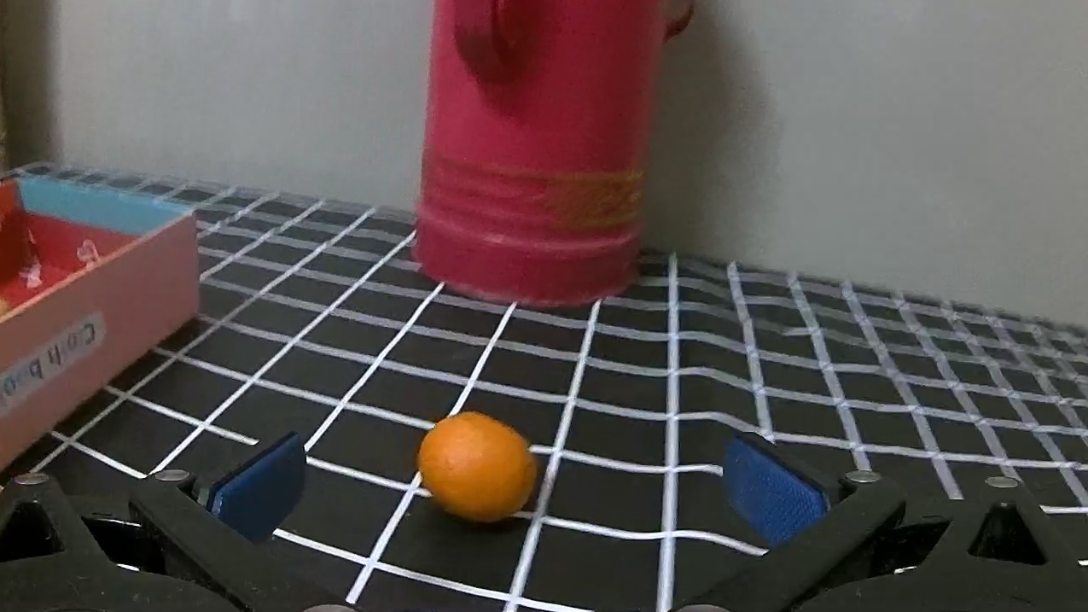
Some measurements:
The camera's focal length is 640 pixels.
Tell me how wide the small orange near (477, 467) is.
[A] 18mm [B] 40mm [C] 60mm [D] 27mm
B
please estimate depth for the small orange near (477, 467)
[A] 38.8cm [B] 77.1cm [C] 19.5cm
C
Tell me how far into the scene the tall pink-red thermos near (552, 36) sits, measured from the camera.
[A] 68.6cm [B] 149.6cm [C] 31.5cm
C
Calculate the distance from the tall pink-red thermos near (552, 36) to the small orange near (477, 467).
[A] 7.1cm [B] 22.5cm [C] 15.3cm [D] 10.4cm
B
